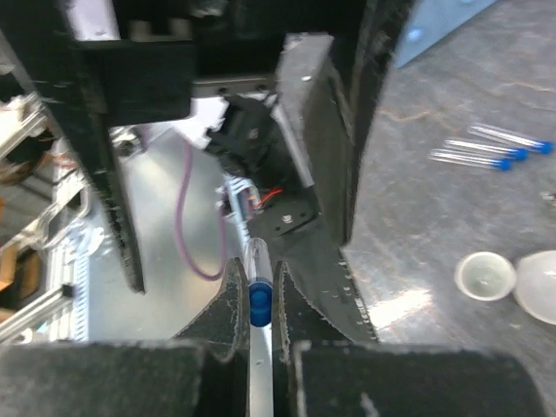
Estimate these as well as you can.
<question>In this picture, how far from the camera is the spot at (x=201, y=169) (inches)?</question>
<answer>26.2 in.</answer>
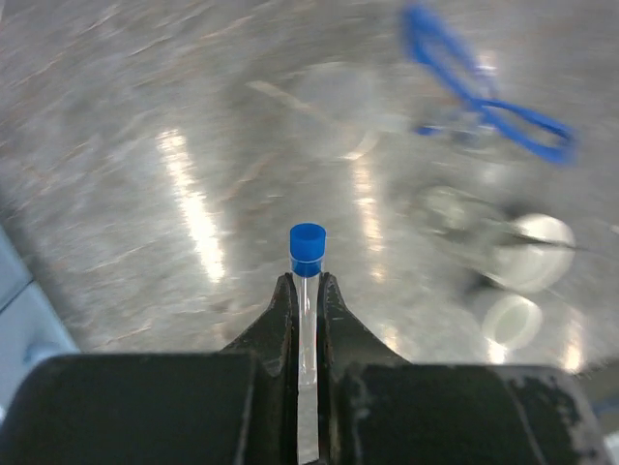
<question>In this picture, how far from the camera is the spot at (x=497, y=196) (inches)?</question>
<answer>11.8 in.</answer>
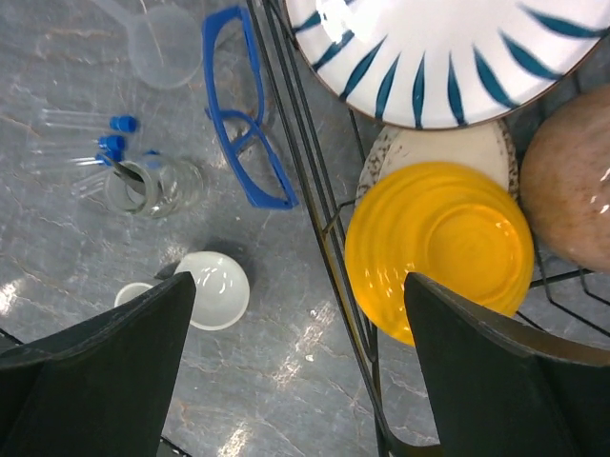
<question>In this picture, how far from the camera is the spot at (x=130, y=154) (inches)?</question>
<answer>12.4 in.</answer>
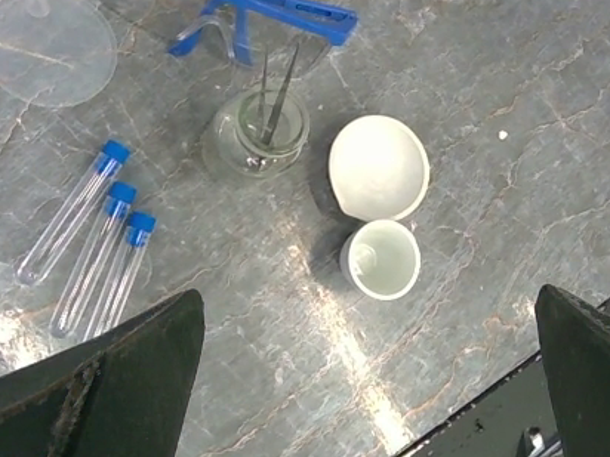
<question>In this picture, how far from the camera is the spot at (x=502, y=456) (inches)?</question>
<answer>15.1 in.</answer>
